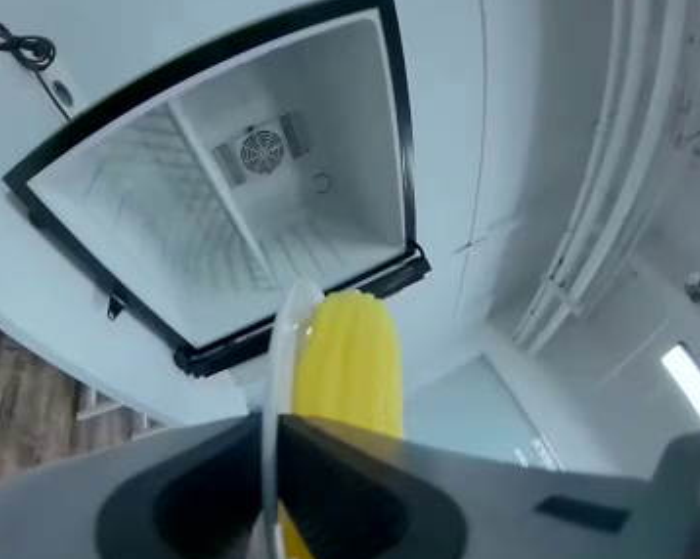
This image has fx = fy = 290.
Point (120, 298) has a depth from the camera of 32.1 cm.
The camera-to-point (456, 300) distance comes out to 238.6 cm.
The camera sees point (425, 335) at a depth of 258.3 cm.
